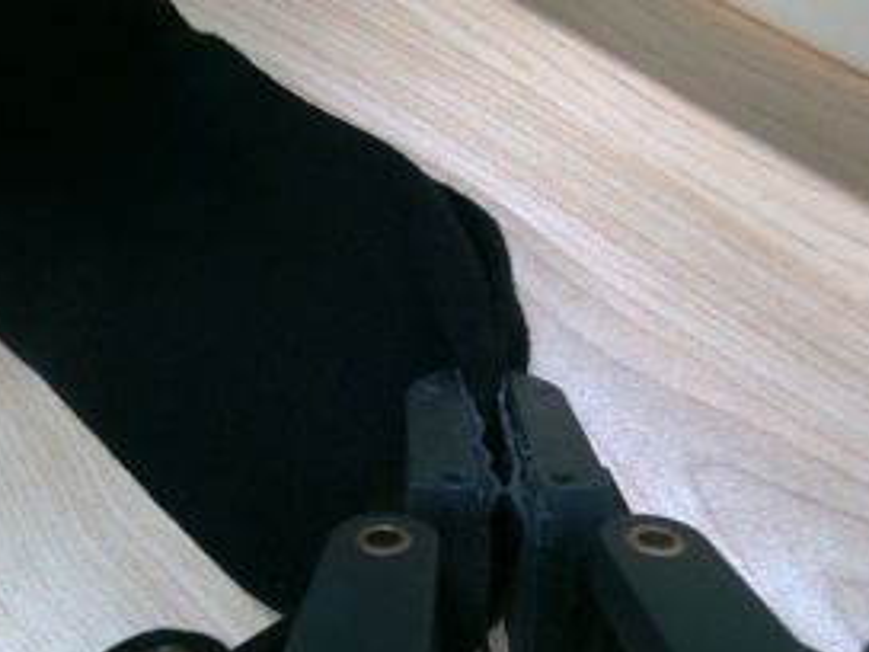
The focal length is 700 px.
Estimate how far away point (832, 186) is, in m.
0.13
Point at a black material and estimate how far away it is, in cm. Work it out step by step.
Pixel: (55, 161)
Endpoints: (7, 341), (244, 59)
Apparent size = √((244 − 7)² + (341 − 59)²) = 368 px
Actual size ≈ 8.1 cm
Distance = focal length × actual size / apparent size = 700 × 8.1 / 368 = 15.4 cm
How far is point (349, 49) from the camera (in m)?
0.16
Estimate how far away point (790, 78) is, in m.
0.14
